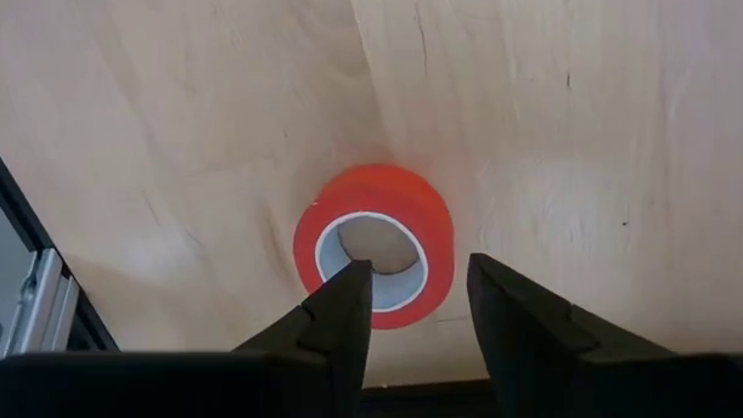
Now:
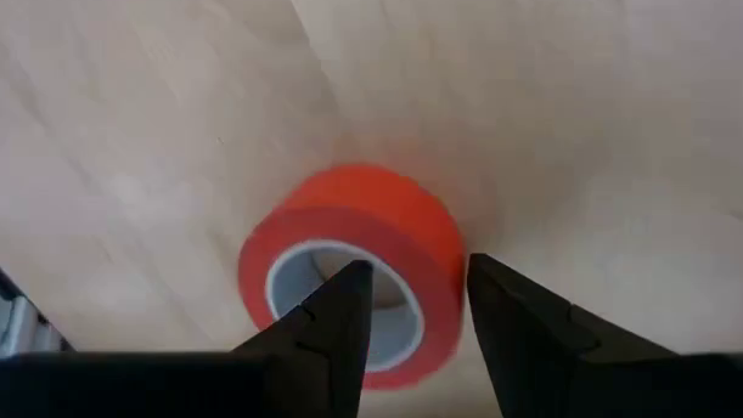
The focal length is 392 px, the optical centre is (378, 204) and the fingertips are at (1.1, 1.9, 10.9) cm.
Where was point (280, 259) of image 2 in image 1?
[329, 226]
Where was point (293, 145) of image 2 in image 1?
[339, 144]
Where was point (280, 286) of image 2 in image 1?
[325, 248]
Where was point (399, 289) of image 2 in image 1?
[415, 248]
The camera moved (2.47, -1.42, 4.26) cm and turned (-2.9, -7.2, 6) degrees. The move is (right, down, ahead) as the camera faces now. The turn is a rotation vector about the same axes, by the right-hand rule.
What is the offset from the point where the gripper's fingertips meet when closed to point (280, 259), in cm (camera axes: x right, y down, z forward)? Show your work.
In image 1: (329, 226)
Lens distortion: small
Corrected for the turn = (329, 226) rotated by (2.9, 7.2, -6) degrees = (380, 208)
Disparity in x = 380 − 280 = 100 px
Pixels from centre = 380 − 378 = 2 px
Depth = (focal length × move right − pixels from centre × move ahead) ÷ disparity = (392 × 2.47 − 2 × 4.26) ÷ 100 = (968.24 − 8.52) ÷ 100 = 959.72 ÷ 100 = 9.6 cm
Right of the camera = (x − centre x) × depth ÷ focal length = (280 − 378) × 9.6 ÷ 392 = -2.4 cm
Down from the camera = (y − centre y) × depth ÷ focal length = (259 − 204) × 9.6 ÷ 392 = 1.3 cm
Offset = (right, down, depth) − fingertips = (-2.4, 1.3, 9.6) − (1.1, 1.9, 10.9) = (-3.5, -0.6, -1.3) cm
Would closing now pinch that exact spot? maybe
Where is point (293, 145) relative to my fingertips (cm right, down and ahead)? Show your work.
In image 1: (339, 144)
Lens distortion: small
Corrected for the turn = (339, 144) rotated by (2.9, 7.2, -6) degrees = (381, 126)
Disparity in x = 381 − 293 = 88 px
Pixels from centre = 381 − 378 = 3 px
Depth = (focal length × move right − pixels from centre × move ahead) ÷ disparity = (392 × 2.47 − 3 × 4.26) ÷ 88 = (968.24 − 12.78) ÷ 88 = 955.46 ÷ 88 = 10.9 cm
Right of the camera = (x − centre x) × depth ÷ focal length = (293 − 378) × 10.9 ÷ 392 = -2.4 cm
Down from the camera = (y − centre y) × depth ÷ focal length = (145 − 204) × 10.9 ÷ 392 = -1.6 cm
Offset = (right, down, depth) − fingertips = (-2.4, -1.6, 10.9) − (1.1, 1.9, 10.9) = (-3.5, -3.5, 0.0) cm
Would closing now pinch that exact spot? no
